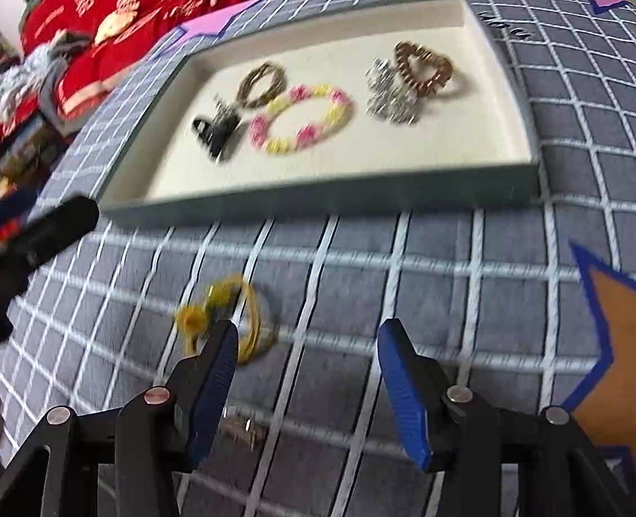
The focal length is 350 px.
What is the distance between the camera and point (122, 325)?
0.205 metres

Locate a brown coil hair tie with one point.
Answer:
[422, 67]

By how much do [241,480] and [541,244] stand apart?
0.599 feet

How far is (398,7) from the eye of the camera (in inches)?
9.49

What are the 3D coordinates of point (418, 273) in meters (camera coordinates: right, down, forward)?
(0.047, 0.007, 0.160)

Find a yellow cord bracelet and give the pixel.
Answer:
(231, 307)

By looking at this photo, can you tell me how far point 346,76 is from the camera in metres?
0.247

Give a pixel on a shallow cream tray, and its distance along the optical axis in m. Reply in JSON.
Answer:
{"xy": [315, 197], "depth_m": 0.175}

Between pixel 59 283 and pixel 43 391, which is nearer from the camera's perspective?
pixel 43 391

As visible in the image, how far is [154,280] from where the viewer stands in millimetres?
214

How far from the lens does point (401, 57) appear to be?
8.33 inches

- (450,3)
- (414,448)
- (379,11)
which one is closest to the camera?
(414,448)

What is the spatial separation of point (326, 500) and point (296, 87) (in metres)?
0.264

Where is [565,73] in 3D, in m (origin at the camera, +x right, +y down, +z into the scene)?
(0.190, -0.136, 0.186)

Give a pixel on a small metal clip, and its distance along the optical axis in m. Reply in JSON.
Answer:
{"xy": [238, 429], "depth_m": 0.151}

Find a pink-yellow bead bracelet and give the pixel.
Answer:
(301, 117)

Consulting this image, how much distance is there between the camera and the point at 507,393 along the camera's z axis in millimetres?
122

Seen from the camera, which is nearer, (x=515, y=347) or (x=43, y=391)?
(x=515, y=347)

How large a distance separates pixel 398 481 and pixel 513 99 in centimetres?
19.5

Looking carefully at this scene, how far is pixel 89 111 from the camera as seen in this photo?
127.8 centimetres

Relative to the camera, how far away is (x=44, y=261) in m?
0.102

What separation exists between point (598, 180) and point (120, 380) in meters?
0.312
